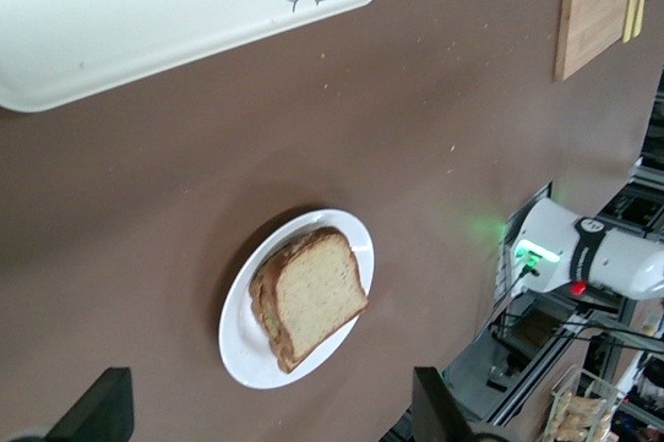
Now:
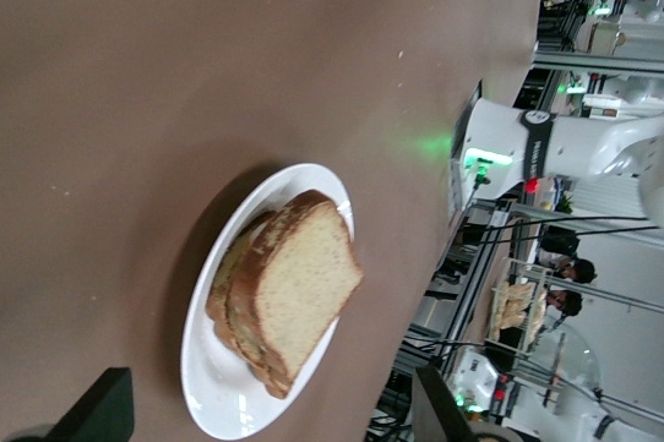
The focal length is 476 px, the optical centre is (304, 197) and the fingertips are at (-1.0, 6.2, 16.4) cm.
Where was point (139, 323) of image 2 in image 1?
[205, 281]
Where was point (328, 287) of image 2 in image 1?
[335, 299]
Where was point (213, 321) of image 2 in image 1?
[251, 298]
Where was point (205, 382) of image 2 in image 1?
[235, 336]
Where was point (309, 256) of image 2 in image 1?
[321, 269]
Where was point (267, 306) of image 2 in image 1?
[284, 293]
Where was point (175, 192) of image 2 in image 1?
[245, 207]
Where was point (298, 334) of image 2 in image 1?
[306, 325]
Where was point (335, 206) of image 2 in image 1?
[347, 241]
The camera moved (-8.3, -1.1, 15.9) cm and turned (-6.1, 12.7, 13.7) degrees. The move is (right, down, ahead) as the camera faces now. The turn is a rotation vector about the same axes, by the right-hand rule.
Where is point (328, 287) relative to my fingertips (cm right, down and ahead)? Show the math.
In image 1: (335, 299)
Lens distortion: small
With the camera's turn undone = (335, 299) rotated by (6.1, -12.7, -13.7) degrees = (247, 250)
Shift in x = 247 - 328 = -81 px
Pixels from centre = 247 - 304 = -57 px
Depth = (focal length * move right - pixels from centre * move ahead) / shift = (476 * (-8.3) - (-57) * 15.9) / (-81) = (-3950.8 - (-906.3)) / (-81) = -3044.5 / (-81) = 37.6 cm
Right of the camera = (x - centre x) * depth / focal length = (328 - 304) * 37.6 / 476 = 1.9 cm
Down from the camera = (y - centre y) * depth / focal length = (287 - 197) * 37.6 / 476 = 7.1 cm
From the fingertips = (right, down, depth) - fingertips = (1.9, 7.1, 37.6) - (-1.0, 6.2, 16.4) = (2.9, 0.9, 21.2) cm
If I closed now, would that point be between the fingertips? no
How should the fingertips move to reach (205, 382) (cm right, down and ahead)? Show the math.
In image 1: (235, 336)
Lens distortion: small
With the camera's turn undone = (235, 336) rotated by (6.1, -12.7, -13.7) degrees = (157, 314)
Shift in y = 314 - 382 = -68 px
Pixels from centre = 314 - 197 = 117 px
Depth = (focal length * move down - pixels from centre * move ahead) / shift = (476 * (-1.1) - 117 * 15.9) / (-68) = (-523.6 - 1860.3) / (-68) = -2383.9 / (-68) = 35.1 cm
Right of the camera = (x - centre x) * depth / focal length = (205 - 304) * 35.1 / 476 = -7.3 cm
Down from the camera = (y - centre y) * depth / focal length = (382 - 197) * 35.1 / 476 = 13.6 cm
From the fingertips = (right, down, depth) - fingertips = (-7.3, 13.6, 35.1) - (-1.0, 6.2, 16.4) = (-6.3, 7.4, 18.7) cm
If I closed now, would that point be between the fingertips? no
